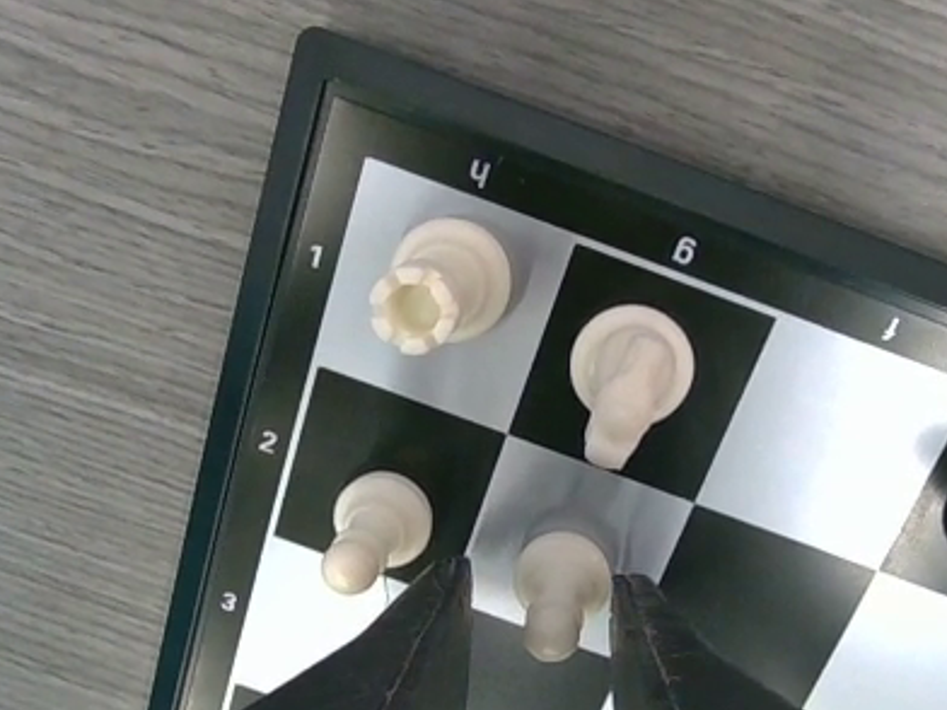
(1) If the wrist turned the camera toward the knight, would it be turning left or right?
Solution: right
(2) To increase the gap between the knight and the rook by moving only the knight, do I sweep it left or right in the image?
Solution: right
